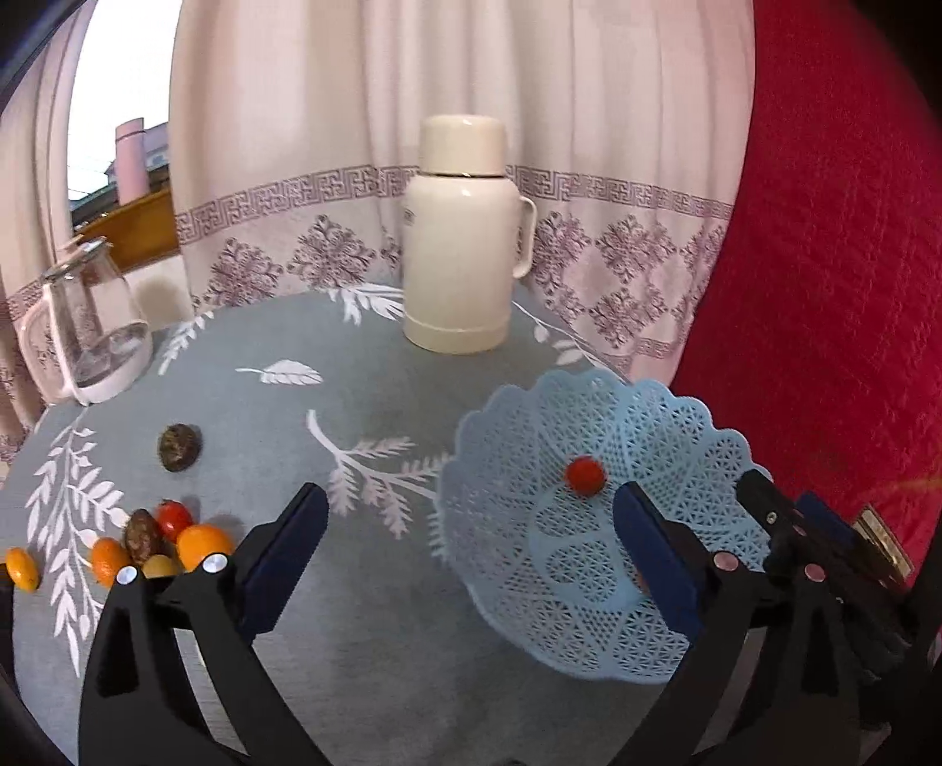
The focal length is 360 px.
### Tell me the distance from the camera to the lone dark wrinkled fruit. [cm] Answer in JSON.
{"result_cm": 22.5}

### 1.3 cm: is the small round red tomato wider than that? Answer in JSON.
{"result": true}

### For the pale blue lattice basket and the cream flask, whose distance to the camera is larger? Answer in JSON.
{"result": "cream flask"}

